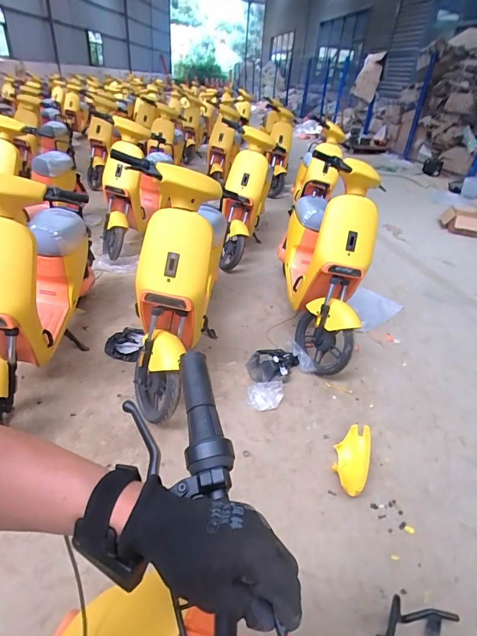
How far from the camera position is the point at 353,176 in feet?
5.459

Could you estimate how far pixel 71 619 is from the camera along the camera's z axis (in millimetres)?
595

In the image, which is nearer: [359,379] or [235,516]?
[235,516]

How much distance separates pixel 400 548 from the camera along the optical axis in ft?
4.206

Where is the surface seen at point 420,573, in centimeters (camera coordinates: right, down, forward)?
(63.6, 89.1, 122.9)

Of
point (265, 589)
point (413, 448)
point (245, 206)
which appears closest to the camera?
point (265, 589)

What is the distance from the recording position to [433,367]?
6.748 ft

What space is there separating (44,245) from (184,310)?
924 millimetres

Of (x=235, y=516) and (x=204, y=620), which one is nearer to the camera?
(x=235, y=516)

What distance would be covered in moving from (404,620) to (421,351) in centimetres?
145.4

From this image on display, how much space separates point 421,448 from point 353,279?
87.1 centimetres

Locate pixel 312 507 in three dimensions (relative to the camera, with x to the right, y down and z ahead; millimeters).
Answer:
(293, 749, 1394)

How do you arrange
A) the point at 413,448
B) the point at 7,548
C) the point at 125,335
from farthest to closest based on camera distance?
the point at 125,335 > the point at 413,448 > the point at 7,548

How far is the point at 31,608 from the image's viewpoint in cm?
109.7

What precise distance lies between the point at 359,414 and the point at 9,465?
1.709m

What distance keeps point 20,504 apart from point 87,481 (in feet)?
0.166

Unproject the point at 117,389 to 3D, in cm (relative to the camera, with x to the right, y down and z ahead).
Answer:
(-63.6, 37.6, 184.6)

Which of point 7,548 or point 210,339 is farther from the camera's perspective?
point 210,339

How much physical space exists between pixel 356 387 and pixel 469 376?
65.1cm

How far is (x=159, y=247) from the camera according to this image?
155.5 cm

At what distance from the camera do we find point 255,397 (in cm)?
180.0

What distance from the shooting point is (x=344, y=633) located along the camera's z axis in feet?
3.569

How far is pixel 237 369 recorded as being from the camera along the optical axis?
6.701ft
